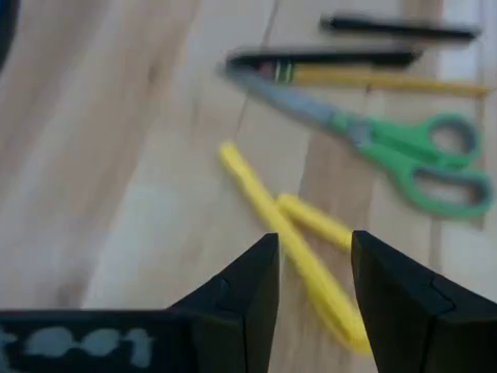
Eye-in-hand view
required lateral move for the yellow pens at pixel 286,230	Left.
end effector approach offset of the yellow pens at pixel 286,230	6 cm.
